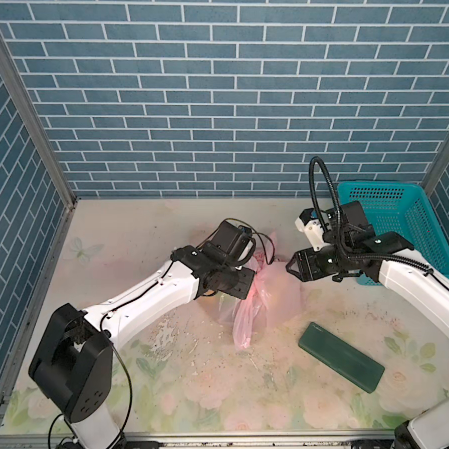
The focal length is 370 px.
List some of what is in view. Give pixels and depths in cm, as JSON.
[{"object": "dark green rectangular block", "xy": [354, 365], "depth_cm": 87.3}]
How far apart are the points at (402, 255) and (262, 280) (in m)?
0.384
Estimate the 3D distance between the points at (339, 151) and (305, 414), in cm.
74.7
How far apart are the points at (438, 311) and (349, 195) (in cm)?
69.7
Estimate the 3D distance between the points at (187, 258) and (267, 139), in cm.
59.7
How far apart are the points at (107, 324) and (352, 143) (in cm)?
91.2
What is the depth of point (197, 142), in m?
1.110
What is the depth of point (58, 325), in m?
0.464
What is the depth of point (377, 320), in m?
0.965
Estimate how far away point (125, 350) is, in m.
0.905
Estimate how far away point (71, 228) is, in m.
1.175
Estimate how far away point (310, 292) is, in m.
1.013
